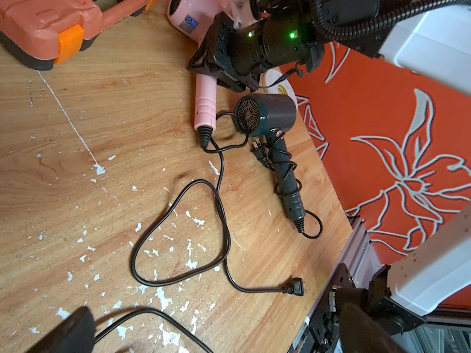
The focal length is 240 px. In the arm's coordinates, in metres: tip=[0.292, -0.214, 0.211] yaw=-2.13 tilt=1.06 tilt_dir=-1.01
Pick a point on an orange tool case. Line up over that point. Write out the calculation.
Orange tool case: at (42, 13)
Going straight down, the gripper lands at: (91, 307)
Gap right in the image ≈ -0.105 m
Gap up in the image ≈ 0.235 m
Image right, in the arm's axes = (cos(yaw), sin(yaw)) = (cos(-2.13), sin(-2.13)) = (-0.531, -0.848)
Image up, in the arm's axes = (-sin(yaw), cos(yaw)) = (0.848, -0.531)
Move = gap right * image right + gap up * image up = -0.105 * (-0.531, -0.848) + 0.235 * (0.848, -0.531) = (0.255, -0.036) m
Target = tip + move = (0.292, -0.214) + (0.255, -0.036) = (0.547, -0.250) m
Length of the move = sqrt(0.255^2 + (-0.036)^2) = 0.258 m
Lined up before moving (within 0.02 m)? 0.258 >= 0.02, so no
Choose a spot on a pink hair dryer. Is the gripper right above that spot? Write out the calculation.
Pink hair dryer: at (194, 5)
Going straight down, the gripper lands at: (91, 307)
Gap right in the image ≈ 0.057 m
Gap up in the image ≈ 0.403 m
Image right, in the arm's axes = (cos(yaw), sin(yaw)) = (cos(-2.13), sin(-2.13)) = (-0.531, -0.848)
Image up, in the arm's axes = (-sin(yaw), cos(yaw)) = (0.848, -0.531)
Move = gap right * image right + gap up * image up = 0.057 * (-0.531, -0.848) + 0.403 * (0.848, -0.531) = (0.311, -0.262) m
Target = tip + move = (0.292, -0.214) + (0.311, -0.262) = (0.603, -0.476) m
Length of the move = sqrt(0.311^2 + (-0.262)^2) = 0.407 m
Lined up (within 0.02 m)? 0.407 >= 0.02, so no
